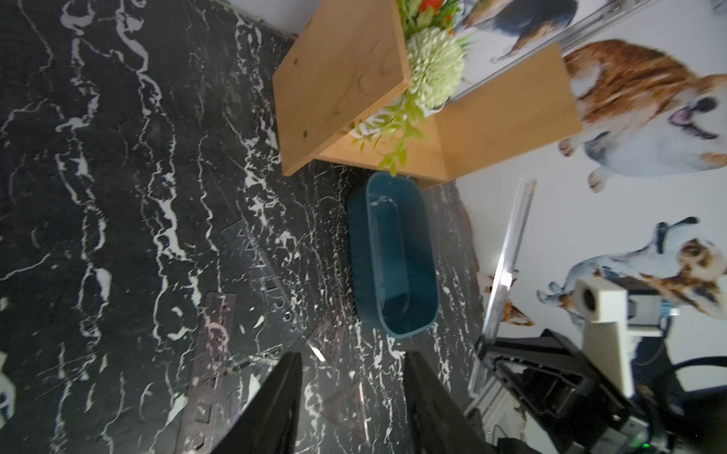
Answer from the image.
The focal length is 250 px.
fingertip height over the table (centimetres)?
24.0
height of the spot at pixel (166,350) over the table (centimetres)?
0.0
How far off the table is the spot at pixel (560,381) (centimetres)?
24.5
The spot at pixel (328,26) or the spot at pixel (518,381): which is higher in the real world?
spot at pixel (518,381)
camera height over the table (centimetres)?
31.9
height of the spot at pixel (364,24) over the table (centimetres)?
19.0
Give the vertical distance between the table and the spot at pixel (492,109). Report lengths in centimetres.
18.8
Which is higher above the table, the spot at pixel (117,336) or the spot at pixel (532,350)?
spot at pixel (532,350)
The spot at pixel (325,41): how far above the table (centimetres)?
13.2
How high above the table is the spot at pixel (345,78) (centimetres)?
15.2
